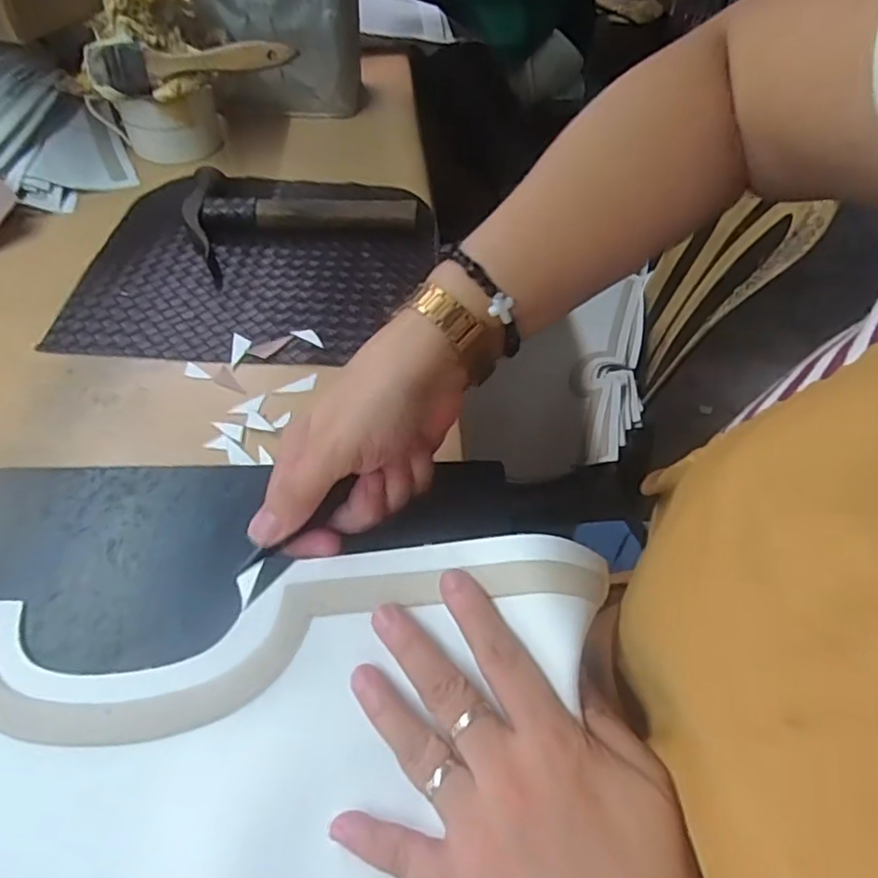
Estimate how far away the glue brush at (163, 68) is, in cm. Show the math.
Edges: (83, 61), (289, 63)
True size across the line of sight ≈ 17.6 cm
Size in pixels = √((289 − 83)² + (63 − 61)²) = 206 px
Focal length ≈ 620 px
Distance = focal length × true size ÷ size in pixels = 620 × 17.6 ÷ 206 = 53.0 cm
